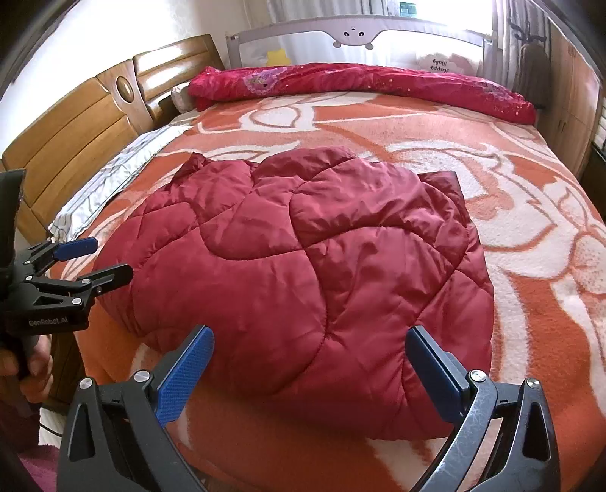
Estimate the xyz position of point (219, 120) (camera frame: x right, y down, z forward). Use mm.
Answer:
(-362, -567, 784)

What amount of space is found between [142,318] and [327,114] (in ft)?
2.39

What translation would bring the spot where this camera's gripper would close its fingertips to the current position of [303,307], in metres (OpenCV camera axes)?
(-0.004, -0.002, 0.034)

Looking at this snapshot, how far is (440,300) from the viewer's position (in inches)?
6.54

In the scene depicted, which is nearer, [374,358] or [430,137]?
[374,358]

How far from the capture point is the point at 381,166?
0.850 ft

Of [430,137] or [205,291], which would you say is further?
[430,137]

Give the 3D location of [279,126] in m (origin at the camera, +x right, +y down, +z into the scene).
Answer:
(-0.085, -0.406, 0.625)

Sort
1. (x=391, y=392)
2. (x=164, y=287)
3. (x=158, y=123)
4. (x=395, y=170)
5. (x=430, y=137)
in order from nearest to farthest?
(x=391, y=392), (x=164, y=287), (x=395, y=170), (x=430, y=137), (x=158, y=123)

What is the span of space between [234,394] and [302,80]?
3.713ft

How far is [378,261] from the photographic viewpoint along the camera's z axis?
6.95 inches

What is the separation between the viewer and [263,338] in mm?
151

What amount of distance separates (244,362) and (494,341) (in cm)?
26.0

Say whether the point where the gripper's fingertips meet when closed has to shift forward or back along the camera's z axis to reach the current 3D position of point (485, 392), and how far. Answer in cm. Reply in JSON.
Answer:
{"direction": "back", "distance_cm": 7.7}

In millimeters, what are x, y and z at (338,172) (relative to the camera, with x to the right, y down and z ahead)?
(36, -100, 252)

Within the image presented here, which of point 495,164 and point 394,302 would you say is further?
point 495,164

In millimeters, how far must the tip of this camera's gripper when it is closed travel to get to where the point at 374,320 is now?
52

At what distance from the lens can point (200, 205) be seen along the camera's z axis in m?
0.25

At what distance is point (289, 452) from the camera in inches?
6.20

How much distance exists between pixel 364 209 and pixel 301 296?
0.325 feet

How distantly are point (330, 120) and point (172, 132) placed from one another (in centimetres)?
65.8

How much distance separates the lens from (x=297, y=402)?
0.453 feet

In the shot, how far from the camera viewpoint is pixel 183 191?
0.30m

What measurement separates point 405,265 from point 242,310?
0.13 meters

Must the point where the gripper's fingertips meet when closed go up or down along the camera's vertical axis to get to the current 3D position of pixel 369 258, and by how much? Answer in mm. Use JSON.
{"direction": "up", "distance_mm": 37}

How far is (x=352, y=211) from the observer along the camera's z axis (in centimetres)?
20.5

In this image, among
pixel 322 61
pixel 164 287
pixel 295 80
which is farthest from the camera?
pixel 322 61
